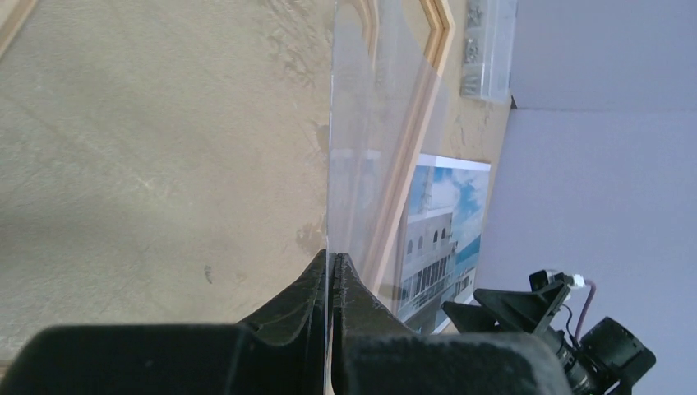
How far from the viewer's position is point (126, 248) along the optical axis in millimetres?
174

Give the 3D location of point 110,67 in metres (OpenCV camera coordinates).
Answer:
(-0.110, -0.060, 0.157)

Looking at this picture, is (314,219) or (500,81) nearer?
(314,219)

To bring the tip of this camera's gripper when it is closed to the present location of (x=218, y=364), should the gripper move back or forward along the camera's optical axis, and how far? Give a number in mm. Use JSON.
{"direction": "back", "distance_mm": 118}

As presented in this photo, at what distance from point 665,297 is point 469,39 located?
61.0 centimetres

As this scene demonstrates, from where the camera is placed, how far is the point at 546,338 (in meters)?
0.45

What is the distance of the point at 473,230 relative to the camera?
704 millimetres

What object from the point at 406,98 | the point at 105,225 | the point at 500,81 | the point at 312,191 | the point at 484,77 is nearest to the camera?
the point at 105,225

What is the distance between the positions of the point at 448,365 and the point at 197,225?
200 mm

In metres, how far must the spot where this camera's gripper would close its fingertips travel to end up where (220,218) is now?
0.10

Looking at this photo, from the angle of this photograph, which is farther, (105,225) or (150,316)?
(150,316)

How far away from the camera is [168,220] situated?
0.623ft

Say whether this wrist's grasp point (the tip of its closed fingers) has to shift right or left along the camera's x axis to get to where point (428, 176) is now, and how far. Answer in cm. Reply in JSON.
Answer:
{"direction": "right", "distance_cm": 10.7}

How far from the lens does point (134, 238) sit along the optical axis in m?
0.18

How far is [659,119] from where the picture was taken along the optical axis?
76.8cm

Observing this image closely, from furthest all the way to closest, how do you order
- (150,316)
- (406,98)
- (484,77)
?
(484,77) → (406,98) → (150,316)

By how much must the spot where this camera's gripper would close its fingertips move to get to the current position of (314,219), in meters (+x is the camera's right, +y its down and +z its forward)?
(-0.025, -0.009, 0.143)

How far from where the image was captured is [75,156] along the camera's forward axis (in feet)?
0.50

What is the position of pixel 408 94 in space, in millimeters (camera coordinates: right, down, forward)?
(62, -121, 402)

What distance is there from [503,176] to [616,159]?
0.784 ft

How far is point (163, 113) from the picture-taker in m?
0.18

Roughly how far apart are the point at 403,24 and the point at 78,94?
0.32 metres

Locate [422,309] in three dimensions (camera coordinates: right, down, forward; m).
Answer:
(0.102, 0.163, 0.527)

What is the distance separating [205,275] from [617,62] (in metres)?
0.82

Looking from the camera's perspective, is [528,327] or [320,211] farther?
[528,327]

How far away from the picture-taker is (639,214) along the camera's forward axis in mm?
725

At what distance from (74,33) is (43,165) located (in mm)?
56
